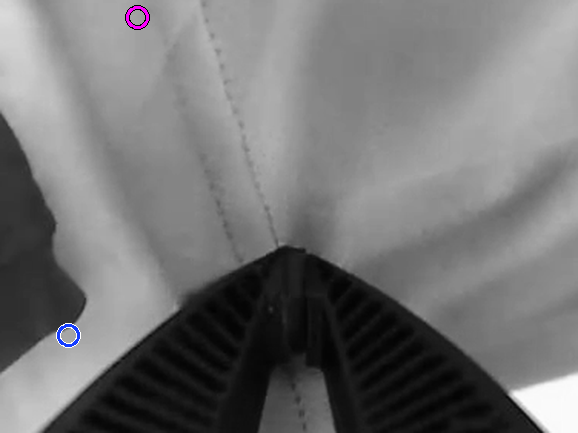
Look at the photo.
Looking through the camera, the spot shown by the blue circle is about 5 inches away.
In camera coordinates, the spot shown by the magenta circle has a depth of 4 inches.
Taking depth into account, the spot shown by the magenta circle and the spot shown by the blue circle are 2 inches apart.
